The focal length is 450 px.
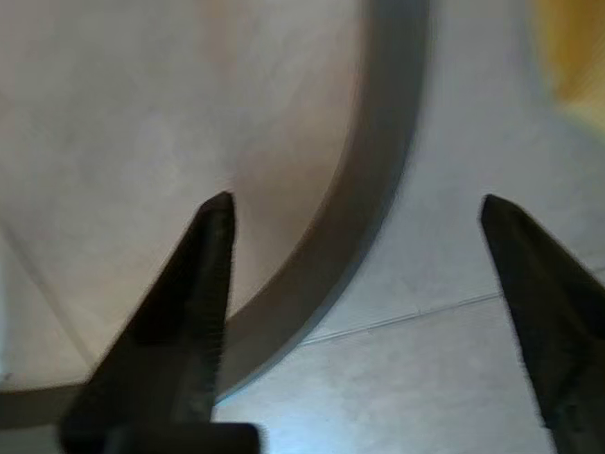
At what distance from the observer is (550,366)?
0.257ft

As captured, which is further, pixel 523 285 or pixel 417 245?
pixel 417 245

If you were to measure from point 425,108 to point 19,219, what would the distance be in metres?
0.13

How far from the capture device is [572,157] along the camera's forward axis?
0.15m

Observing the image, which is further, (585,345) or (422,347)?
(422,347)

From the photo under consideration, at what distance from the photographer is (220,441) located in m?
0.06

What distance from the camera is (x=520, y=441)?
0.23 meters

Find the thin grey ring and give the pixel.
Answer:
(381, 181)

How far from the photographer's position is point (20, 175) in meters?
0.13

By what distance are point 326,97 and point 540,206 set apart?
0.09 m

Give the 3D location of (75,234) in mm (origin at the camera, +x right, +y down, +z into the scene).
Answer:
(-69, 2, 139)

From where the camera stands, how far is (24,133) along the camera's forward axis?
0.408 feet

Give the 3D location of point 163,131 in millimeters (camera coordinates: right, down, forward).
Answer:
(-38, -26, 125)

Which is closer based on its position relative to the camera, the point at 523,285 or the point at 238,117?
the point at 523,285

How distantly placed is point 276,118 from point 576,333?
91mm

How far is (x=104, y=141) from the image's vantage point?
125mm

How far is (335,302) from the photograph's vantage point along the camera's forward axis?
0.534 feet

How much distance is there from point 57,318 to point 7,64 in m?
0.08
